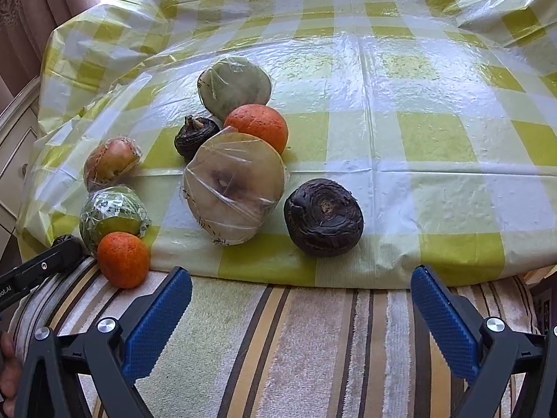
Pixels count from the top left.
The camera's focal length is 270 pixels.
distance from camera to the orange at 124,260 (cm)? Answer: 13.2
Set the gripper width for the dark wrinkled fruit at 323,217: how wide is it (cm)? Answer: 4.0
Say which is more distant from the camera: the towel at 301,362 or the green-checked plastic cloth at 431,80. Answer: green-checked plastic cloth
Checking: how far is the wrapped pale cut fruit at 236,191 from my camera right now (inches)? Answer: 5.7
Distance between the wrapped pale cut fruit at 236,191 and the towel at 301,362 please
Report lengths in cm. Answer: 9.4
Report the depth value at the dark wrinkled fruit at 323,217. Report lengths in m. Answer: 0.134
